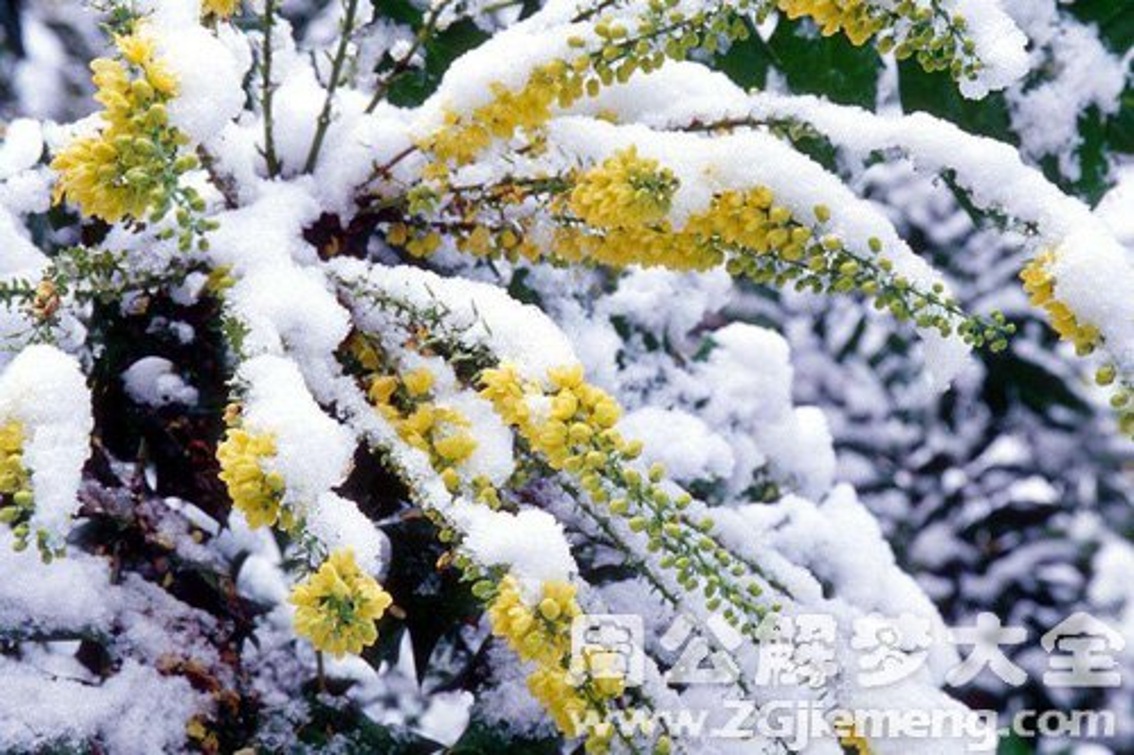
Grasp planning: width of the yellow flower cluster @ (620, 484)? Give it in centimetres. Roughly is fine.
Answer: 3 centimetres
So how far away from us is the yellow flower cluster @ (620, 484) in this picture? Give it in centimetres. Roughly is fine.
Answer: 76 centimetres
